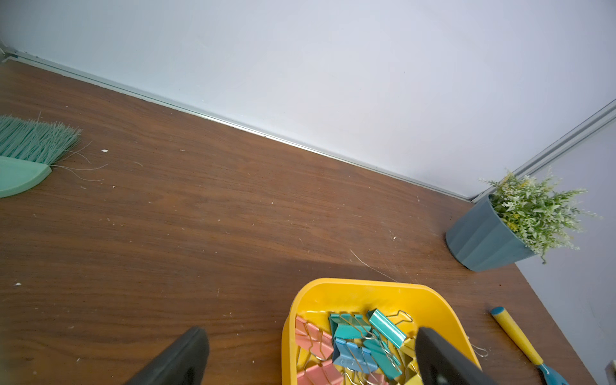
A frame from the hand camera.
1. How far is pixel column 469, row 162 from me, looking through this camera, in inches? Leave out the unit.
24.3
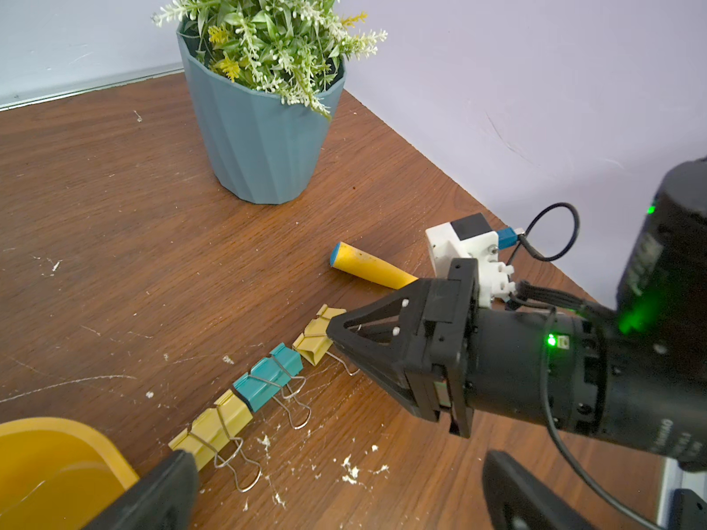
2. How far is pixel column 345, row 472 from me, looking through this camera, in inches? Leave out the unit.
8.5
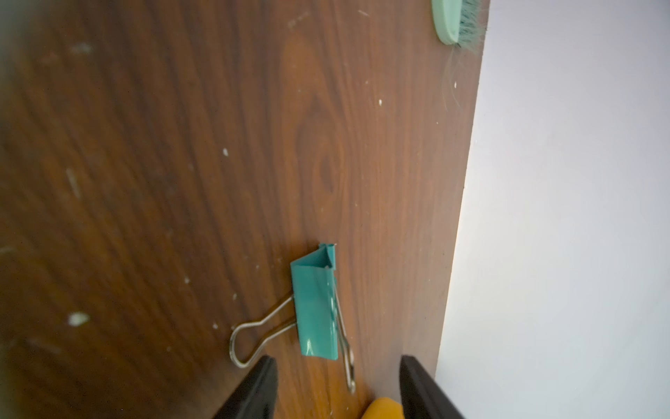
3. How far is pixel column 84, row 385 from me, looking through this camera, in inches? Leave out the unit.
2.4
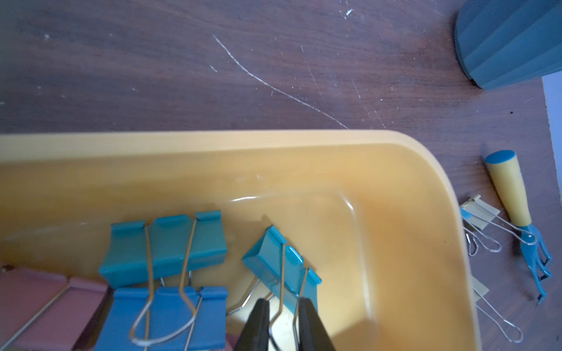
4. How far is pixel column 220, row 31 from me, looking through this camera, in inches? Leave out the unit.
5.0
